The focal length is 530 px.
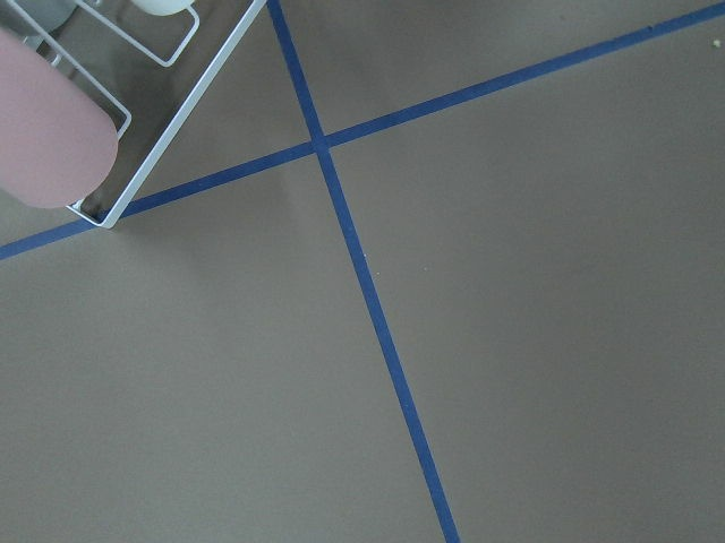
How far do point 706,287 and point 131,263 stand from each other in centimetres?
42.9

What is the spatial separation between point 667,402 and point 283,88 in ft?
1.213

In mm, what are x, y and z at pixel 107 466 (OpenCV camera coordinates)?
(-189, 142, 389)

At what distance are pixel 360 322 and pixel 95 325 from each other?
0.198 metres

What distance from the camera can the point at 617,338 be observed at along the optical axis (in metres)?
0.390

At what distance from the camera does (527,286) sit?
0.392 meters

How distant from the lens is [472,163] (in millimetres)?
396

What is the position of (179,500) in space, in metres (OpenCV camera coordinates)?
(-0.135, 0.167, 0.388)

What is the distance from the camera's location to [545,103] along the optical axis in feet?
1.303

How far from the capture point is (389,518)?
0.386m

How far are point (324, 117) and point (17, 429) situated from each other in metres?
0.327

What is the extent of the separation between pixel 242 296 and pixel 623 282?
0.930ft

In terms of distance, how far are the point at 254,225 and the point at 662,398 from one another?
0.329 m

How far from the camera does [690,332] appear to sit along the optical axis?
390 mm

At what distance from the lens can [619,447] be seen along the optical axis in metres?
0.387

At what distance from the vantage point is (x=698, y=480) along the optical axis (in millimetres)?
386

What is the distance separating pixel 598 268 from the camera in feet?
1.287

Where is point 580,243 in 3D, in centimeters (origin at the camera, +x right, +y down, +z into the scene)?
(16.2, -2.3, 39.3)
